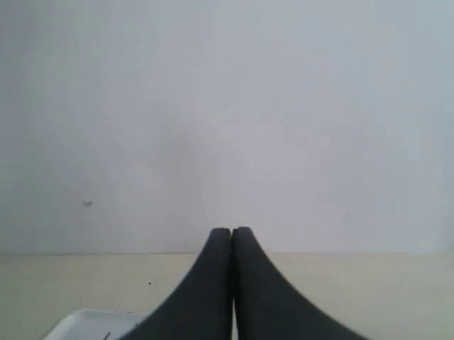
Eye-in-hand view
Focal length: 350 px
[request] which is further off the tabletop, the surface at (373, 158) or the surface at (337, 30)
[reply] the surface at (337, 30)
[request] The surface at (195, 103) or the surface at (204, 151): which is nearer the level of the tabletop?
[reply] the surface at (204, 151)
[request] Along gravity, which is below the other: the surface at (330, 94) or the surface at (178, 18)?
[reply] the surface at (330, 94)
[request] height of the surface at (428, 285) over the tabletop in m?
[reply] 0.000 metres
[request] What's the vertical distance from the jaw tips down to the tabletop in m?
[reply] 0.305 metres
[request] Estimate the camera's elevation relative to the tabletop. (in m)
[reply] 0.364 metres
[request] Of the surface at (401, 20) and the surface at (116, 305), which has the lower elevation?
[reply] the surface at (116, 305)
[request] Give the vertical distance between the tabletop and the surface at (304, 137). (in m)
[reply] 0.241 metres
